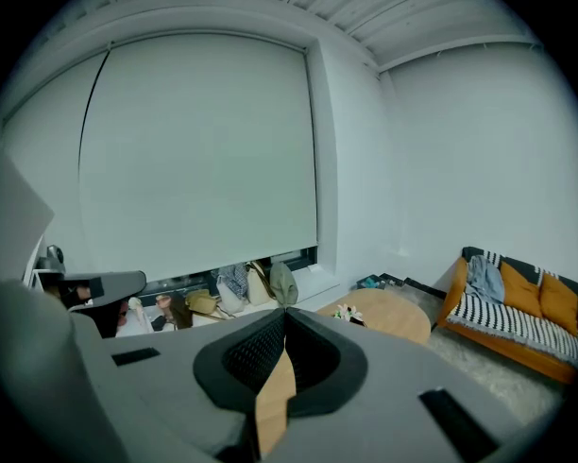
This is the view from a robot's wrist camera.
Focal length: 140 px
What's the length of the vector from point <251, 226> to point <390, 200>? Answer in cm.
149.3 centimetres
Depth reading at point <367, 216>? Answer in cm.
121.4 centimetres
How far back from point <331, 217> is point <390, 200> along the optical axis? Answer in cm.
30.6 centimetres
is point <160, 200> behind point <319, 133> depth-wise
Write 1 for yes and 0 for no.
0
camera to point <398, 256> distance pls
Answer in cm.
155.0 centimetres
Estimate the distance from the camera to point <251, 226>. Answer in cm.
95.4 centimetres
